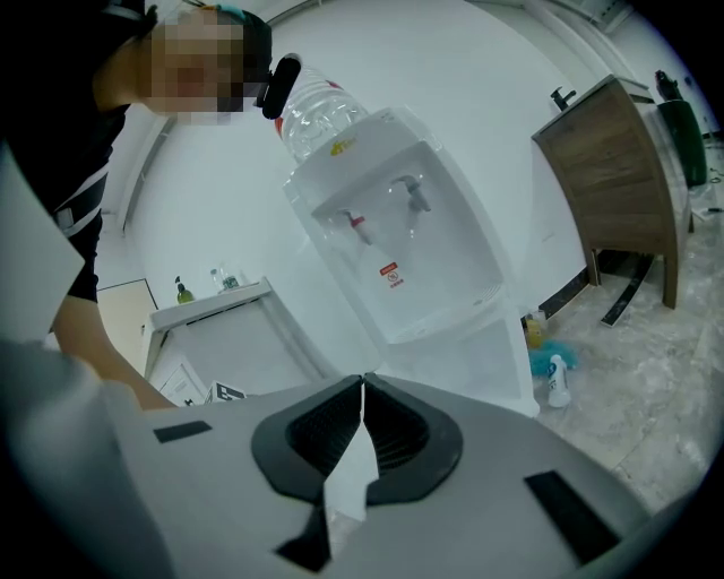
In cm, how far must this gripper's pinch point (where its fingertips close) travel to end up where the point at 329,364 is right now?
71.7

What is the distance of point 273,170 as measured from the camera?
60.8cm

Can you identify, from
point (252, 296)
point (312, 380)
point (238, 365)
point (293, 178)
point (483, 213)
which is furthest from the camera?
point (312, 380)

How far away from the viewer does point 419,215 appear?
0.28 m

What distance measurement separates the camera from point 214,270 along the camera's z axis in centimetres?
66.1

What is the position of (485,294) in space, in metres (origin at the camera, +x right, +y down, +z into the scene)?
(0.218, 0.011, 0.265)

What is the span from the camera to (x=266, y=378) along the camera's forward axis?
553 millimetres

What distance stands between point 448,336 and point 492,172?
0.65 metres

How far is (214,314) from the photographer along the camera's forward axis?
18.01 inches

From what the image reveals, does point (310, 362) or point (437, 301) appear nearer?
point (437, 301)

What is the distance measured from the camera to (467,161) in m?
0.48

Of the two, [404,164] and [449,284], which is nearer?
[404,164]

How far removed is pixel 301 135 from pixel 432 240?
1.298ft

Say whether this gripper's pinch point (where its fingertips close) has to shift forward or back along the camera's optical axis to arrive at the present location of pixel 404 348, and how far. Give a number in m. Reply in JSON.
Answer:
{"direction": "forward", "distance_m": 0.196}

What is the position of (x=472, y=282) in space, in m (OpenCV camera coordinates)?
(0.198, -0.011, 0.280)

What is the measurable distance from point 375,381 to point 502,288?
29.2 centimetres

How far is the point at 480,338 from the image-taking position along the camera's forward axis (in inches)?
12.97

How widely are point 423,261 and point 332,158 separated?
0.25 meters

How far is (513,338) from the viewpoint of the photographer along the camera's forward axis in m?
0.30

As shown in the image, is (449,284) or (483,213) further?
(449,284)

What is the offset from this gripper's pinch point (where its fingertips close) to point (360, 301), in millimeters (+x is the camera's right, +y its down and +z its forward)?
(2, -29, 205)

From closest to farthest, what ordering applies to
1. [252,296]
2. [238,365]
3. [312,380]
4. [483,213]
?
[483,213]
[238,365]
[252,296]
[312,380]

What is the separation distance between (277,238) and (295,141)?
1.353 feet

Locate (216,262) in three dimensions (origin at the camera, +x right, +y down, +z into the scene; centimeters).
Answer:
(-79.5, -13.8, 75.6)

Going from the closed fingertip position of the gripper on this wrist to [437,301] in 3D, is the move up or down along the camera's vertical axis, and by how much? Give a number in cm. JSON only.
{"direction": "up", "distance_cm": 2.8}

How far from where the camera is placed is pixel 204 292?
2.592 ft

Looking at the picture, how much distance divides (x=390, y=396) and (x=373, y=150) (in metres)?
0.33
